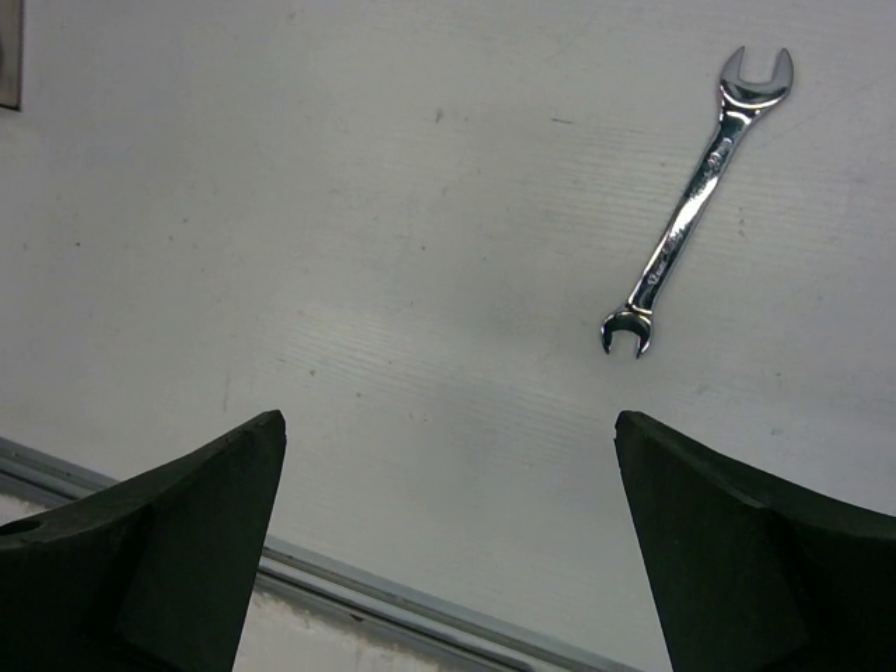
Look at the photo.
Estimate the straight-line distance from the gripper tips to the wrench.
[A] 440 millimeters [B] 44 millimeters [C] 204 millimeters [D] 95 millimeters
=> [C]
